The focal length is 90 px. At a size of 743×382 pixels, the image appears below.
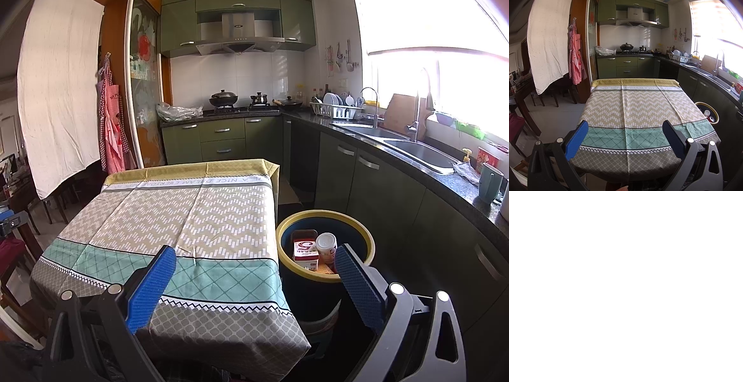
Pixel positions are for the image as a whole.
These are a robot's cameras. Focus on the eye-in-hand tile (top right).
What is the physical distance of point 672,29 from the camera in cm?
150.8

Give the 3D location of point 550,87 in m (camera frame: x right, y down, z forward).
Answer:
(-1.489, -0.172, 1.332)

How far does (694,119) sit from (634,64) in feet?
5.707

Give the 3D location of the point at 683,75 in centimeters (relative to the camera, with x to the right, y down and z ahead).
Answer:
(78.6, -28.1, 101.3)

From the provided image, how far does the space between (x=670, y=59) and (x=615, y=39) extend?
1394 mm

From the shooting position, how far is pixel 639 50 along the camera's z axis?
83.78 inches

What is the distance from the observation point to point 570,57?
3.407ft

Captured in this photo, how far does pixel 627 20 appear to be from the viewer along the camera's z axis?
1408mm

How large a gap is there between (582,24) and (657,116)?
1439 millimetres

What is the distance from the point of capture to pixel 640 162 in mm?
191

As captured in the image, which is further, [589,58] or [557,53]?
[589,58]

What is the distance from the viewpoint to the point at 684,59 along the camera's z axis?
1.279 metres

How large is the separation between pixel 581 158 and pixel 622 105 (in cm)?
28.5

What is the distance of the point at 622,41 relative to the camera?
1994 millimetres

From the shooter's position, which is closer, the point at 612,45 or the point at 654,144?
the point at 654,144

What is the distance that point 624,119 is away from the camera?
0.337m

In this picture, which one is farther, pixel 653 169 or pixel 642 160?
pixel 642 160
